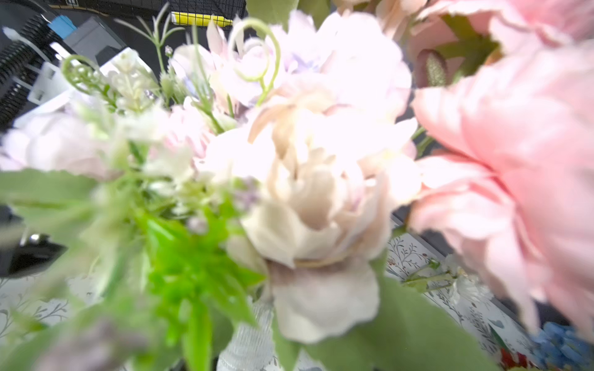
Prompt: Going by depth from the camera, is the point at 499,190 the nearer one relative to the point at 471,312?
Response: yes

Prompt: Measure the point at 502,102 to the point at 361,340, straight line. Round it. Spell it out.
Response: eight centimetres

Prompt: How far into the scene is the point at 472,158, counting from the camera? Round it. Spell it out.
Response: seven centimetres

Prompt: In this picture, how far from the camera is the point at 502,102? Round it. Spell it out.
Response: six centimetres

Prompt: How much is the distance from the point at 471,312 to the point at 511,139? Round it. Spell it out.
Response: forty-eight centimetres

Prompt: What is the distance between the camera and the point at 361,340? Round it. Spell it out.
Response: six centimetres

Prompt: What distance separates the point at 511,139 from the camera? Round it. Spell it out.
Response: six centimetres

